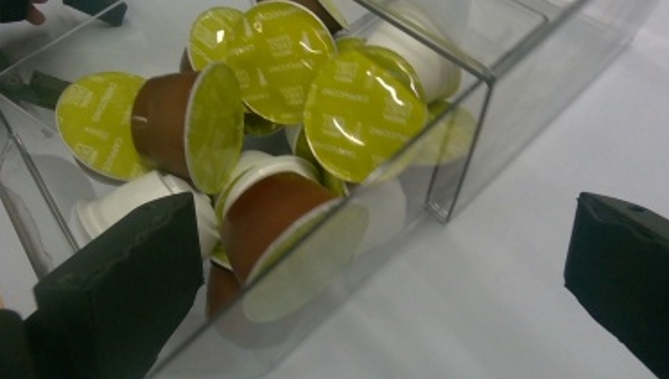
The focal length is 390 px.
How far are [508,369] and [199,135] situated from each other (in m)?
0.167

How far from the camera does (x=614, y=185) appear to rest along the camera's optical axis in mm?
209

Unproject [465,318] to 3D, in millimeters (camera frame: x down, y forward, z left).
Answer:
(63, 187, -63)

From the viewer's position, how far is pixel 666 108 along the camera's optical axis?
8.93 inches

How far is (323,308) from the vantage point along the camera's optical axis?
18.6cm

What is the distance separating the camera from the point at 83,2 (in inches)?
12.04

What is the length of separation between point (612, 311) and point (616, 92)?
21.9 centimetres

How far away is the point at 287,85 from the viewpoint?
175 mm

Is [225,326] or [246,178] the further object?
[246,178]

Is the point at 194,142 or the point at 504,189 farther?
the point at 504,189

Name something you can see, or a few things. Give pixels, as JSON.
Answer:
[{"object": "clear box", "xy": [469, 103]}]

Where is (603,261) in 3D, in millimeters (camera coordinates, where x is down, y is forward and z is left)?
(14, 76, -54)

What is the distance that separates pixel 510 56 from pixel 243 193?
0.315ft

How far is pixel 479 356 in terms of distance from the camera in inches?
7.03

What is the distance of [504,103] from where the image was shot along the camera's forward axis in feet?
0.461

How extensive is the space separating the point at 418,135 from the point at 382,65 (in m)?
0.043

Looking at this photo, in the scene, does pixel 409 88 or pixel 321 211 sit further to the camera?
pixel 409 88

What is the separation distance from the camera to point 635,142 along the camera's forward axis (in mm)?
219
